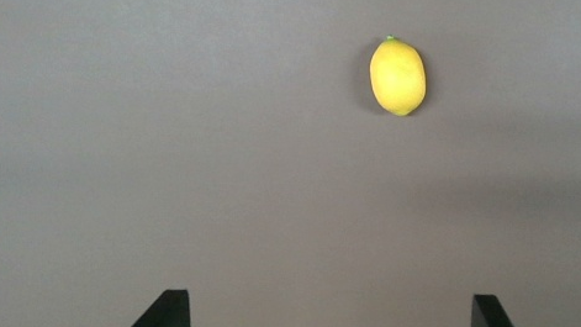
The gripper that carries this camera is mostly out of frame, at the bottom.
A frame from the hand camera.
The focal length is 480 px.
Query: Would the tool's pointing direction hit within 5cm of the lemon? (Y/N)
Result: N
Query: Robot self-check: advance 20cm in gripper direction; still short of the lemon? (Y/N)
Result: Y
